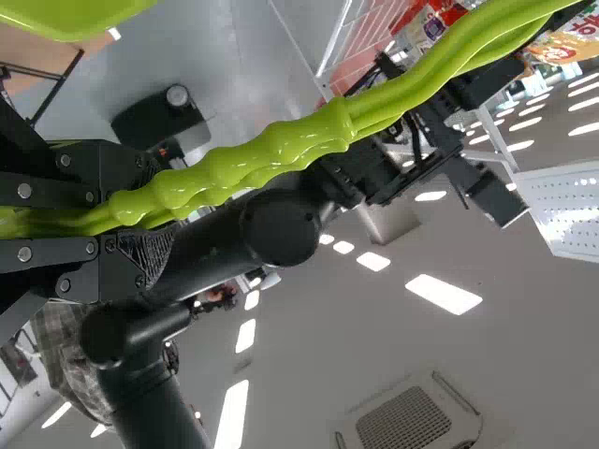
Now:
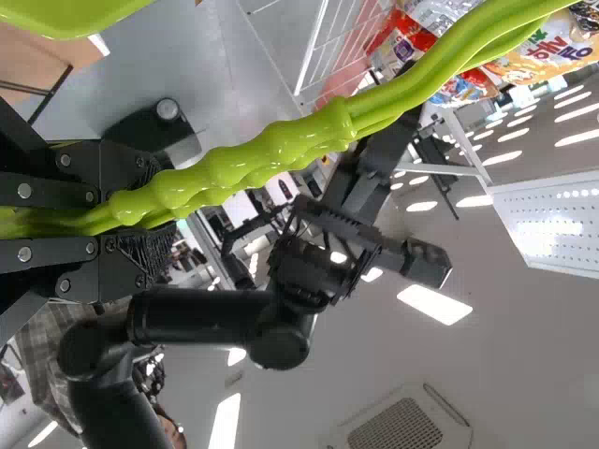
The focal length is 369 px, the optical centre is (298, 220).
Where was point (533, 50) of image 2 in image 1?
[578, 25]
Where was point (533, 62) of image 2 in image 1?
[577, 38]
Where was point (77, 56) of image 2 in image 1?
[87, 42]
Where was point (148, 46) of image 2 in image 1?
[159, 30]
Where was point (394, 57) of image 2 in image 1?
[423, 36]
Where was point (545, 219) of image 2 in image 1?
[576, 205]
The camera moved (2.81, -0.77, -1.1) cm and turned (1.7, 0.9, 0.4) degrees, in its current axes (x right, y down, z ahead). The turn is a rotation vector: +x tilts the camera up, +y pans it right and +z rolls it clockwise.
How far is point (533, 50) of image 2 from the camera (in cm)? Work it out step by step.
Same point in image 1: (578, 25)
Lens distortion: small
Without the rotation = (578, 25) rotated by (-1.7, -0.9, -0.4) degrees = (564, 39)
Parallax in x = 564 - 533 = 31 px
Pixels from centre = 564 - 298 = 266 px
Depth = (focal length × move right - pixels from centre × move ahead) / parallax = (369 × 2.81 - 266 × (-1.1)) / 31 = (1036.89 - (-292.6)) / 31 = 1329.49 / 31 = 42.9 cm
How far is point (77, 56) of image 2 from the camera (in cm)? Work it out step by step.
Same point in image 1: (87, 42)
Lens distortion: small
Without the rotation = (87, 42) rotated by (-1.7, -0.9, -0.4) degrees = (81, 55)
Parallax in x = 81 - 77 = 4 px, too small to triangulate
Depth by eye ≈ 149.6 cm
